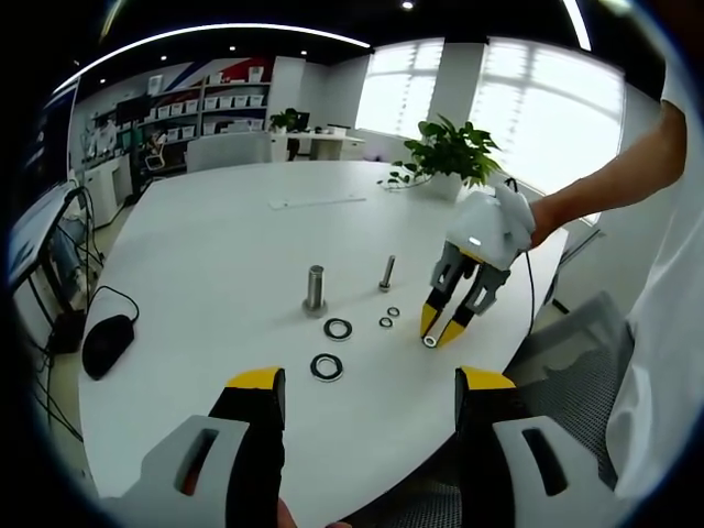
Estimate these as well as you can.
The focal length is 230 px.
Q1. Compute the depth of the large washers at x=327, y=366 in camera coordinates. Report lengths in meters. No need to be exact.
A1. 0.24

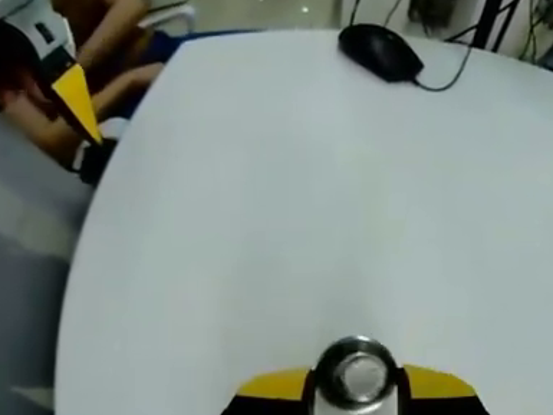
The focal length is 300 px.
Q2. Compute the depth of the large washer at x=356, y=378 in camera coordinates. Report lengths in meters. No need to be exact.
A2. 0.10

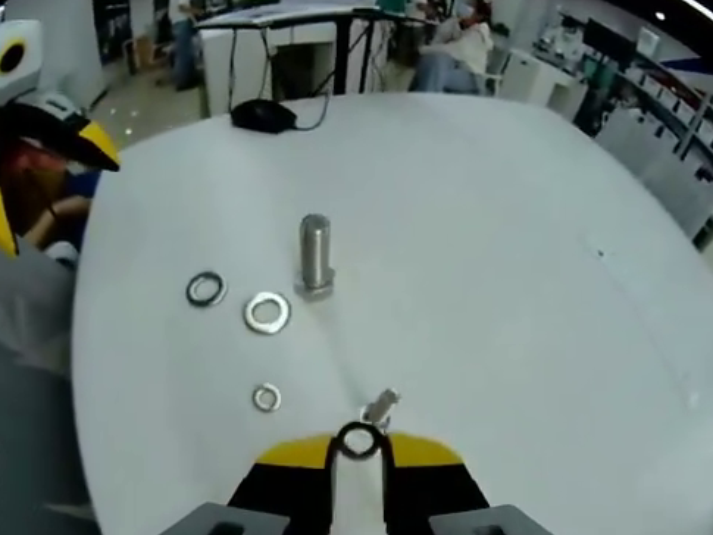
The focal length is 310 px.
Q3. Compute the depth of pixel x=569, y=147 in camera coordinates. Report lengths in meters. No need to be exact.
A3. 0.58

